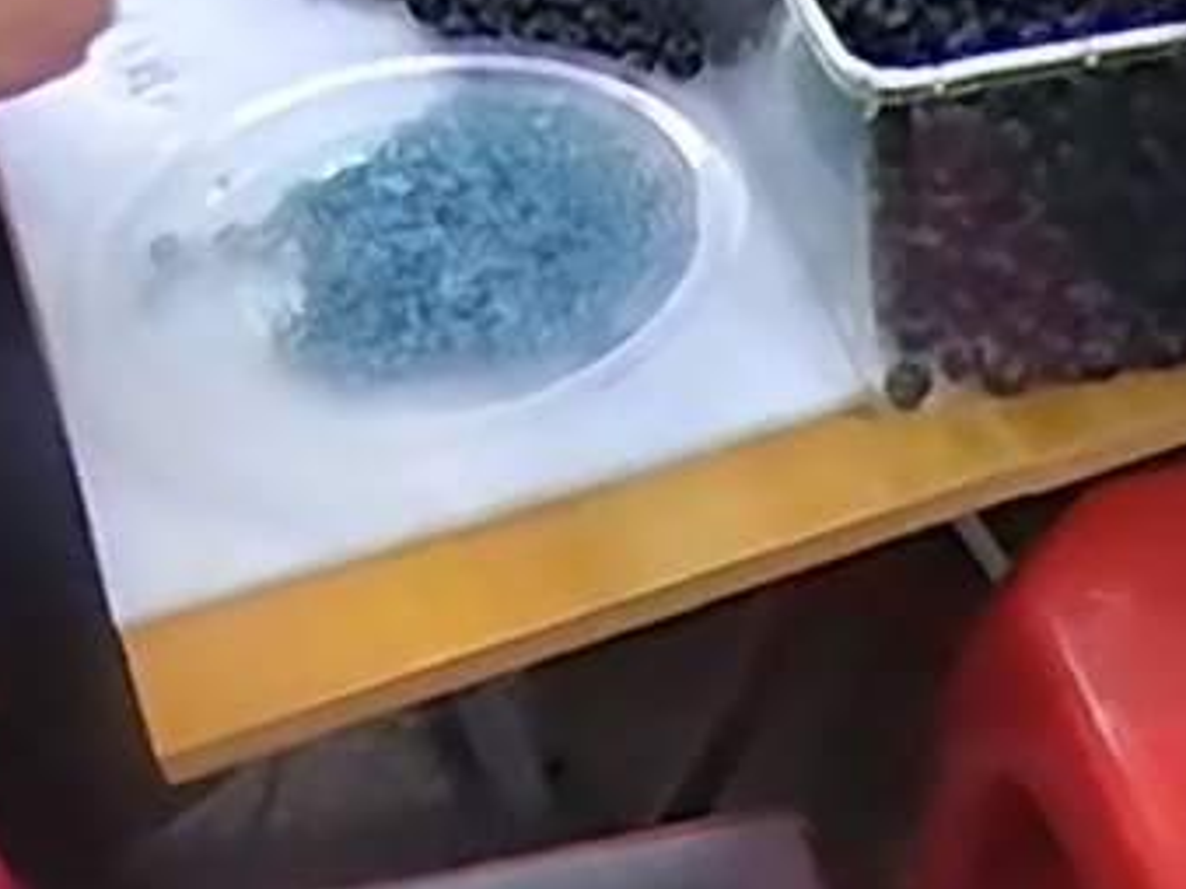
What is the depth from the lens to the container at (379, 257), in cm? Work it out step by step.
Edge pixels: (108, 348), (715, 146)
Actual size across the line of sight ≈ 23.8 cm
Apparent size = √((715 − 108)² + (348 − 146)²) = 640 px
Focal length ≈ 2100 px
Distance = focal length × actual size ÷ apparent size = 2100 × 23.8 ÷ 640 = 78.1 cm
